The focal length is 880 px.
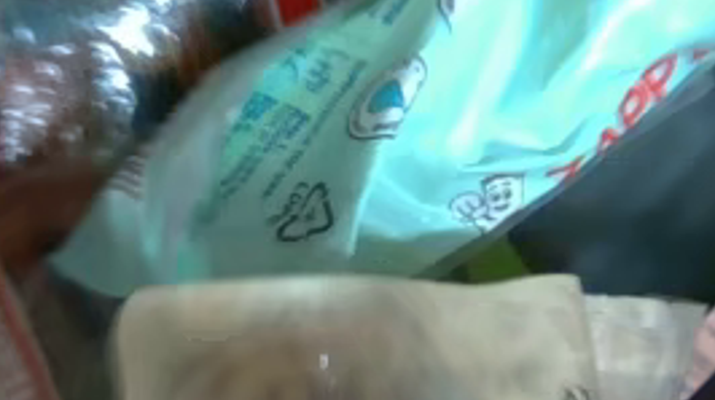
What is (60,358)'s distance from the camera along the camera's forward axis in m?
0.160

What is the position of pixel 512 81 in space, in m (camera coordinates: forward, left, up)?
(0.151, -0.024, 0.019)

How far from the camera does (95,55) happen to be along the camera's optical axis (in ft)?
0.542

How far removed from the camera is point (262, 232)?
14.2cm

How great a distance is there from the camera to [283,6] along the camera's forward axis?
17.8 centimetres

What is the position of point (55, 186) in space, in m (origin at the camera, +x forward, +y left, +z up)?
(0.162, 0.058, 0.003)

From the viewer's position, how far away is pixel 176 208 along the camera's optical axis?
5.69 inches

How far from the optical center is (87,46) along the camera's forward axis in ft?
0.540

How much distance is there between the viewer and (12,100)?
0.522ft

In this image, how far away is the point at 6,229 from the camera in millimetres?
159

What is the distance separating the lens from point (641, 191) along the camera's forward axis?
21.1cm
